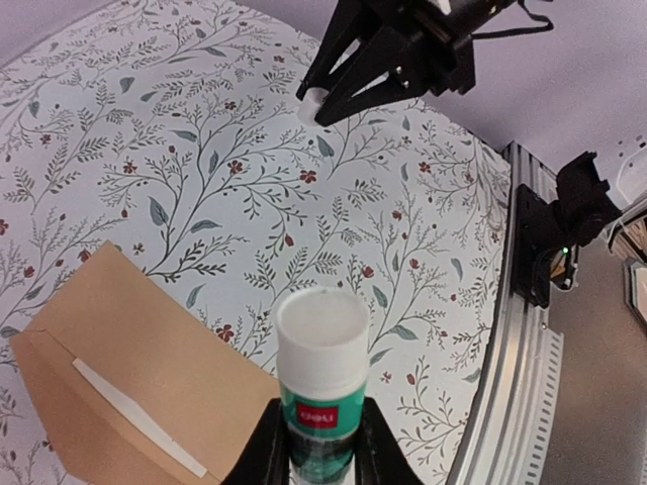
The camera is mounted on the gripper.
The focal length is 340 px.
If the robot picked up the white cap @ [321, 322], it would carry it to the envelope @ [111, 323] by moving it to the left in the frame.
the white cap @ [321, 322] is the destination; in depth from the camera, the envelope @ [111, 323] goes closer
